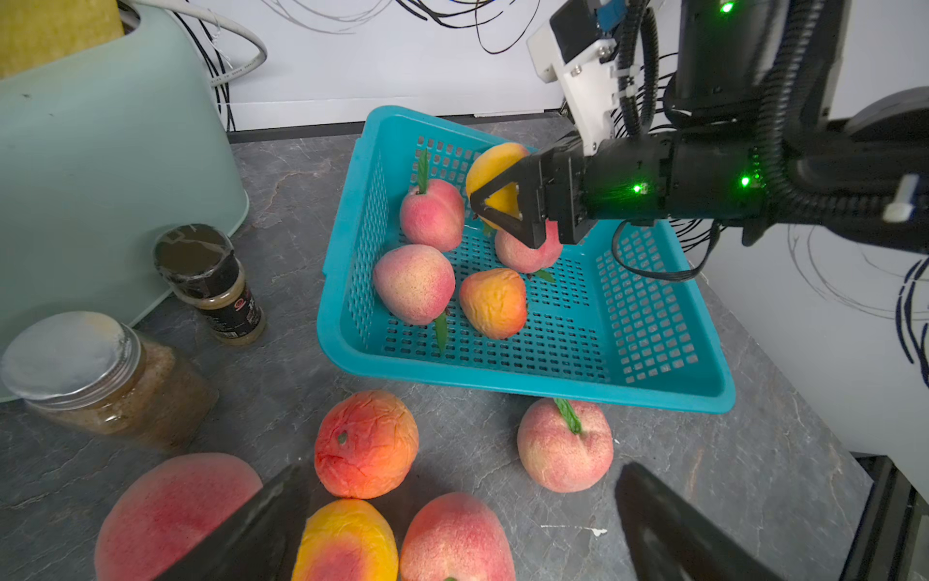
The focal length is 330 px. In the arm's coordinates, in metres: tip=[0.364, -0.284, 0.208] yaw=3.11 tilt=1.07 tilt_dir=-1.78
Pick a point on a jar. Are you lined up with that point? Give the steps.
Jar: at (108, 382)
Where the gripper would land if lowered vertically: (382, 504)
Gap right in the image ≈ -0.148 m
Gap up in the image ≈ 0.042 m
Image right, in the arm's axes = (cos(yaw), sin(yaw)) = (cos(3.11), sin(3.11)) = (-1.000, 0.032)
Image up, in the arm's axes = (-sin(yaw), cos(yaw)) = (-0.032, -1.000)
Move = gap right × image right + gap up × image up = -0.148 × (-1.000, 0.032) + 0.042 × (-0.032, -1.000) = (0.147, -0.047) m
Target = tip + move = (0.364, -0.284) + (0.147, -0.047) = (0.511, -0.331) m
Length of the move = √(0.147² + (-0.047)²) = 0.154 m
Lined up (within 0.02 m)? 0.154 ≥ 0.02, so no
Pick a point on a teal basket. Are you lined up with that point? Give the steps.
Teal basket: at (617, 340)
Where the gripper would land if lowered vertically: (382, 504)
Gap right in the image ≈ 0.256 m
Gap up in the image ≈ 0.161 m
Image right, in the arm's axes = (cos(yaw), sin(yaw)) = (cos(3.11), sin(3.11)) = (-1.000, 0.032)
Image up, in the arm's axes = (-sin(yaw), cos(yaw)) = (-0.032, -1.000)
Move = gap right × image right + gap up × image up = 0.256 × (-1.000, 0.032) + 0.161 × (-0.032, -1.000) = (-0.261, -0.153) m
Target = tip + move = (0.364, -0.284) + (-0.261, -0.153) = (0.103, -0.437) m
Length of the move = √((-0.261)² + (-0.153)²) = 0.303 m
Lined up (within 0.02 m)? 0.303 ≥ 0.02, so no
